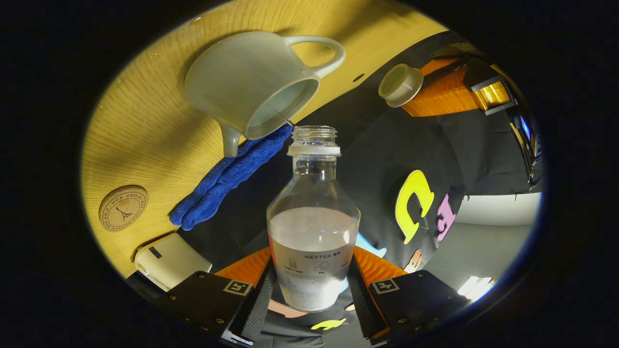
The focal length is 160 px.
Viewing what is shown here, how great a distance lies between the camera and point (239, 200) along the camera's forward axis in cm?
38.8

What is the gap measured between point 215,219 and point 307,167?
40.8 cm

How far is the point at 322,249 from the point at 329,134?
0.246 feet

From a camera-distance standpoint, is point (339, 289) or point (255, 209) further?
point (255, 209)

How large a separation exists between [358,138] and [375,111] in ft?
0.562

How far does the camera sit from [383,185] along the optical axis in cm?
50.8

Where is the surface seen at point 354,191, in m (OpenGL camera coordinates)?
(0.140, -0.047, -0.472)

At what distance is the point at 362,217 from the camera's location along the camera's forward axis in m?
0.474

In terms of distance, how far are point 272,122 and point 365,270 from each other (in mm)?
137

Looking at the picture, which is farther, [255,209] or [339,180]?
[339,180]

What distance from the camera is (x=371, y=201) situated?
1.594ft

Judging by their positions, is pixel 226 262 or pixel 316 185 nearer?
pixel 316 185

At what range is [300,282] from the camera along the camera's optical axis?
0.275ft

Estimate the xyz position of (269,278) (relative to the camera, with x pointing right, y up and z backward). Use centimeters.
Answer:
(-2.9, -8.1, -8.5)

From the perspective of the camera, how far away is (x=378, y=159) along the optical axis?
0.513m

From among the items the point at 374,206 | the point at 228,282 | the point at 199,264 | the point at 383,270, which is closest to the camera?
the point at 228,282

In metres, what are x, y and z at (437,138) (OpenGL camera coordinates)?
(0.618, 0.215, -0.533)

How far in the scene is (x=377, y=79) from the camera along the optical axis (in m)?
0.458

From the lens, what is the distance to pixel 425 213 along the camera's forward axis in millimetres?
603

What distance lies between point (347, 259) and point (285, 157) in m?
0.380

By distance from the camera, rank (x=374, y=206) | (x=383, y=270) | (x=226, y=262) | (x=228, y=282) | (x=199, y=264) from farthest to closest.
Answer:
1. (x=374, y=206)
2. (x=226, y=262)
3. (x=199, y=264)
4. (x=383, y=270)
5. (x=228, y=282)

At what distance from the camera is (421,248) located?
61.3 centimetres

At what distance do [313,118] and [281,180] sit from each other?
254 millimetres
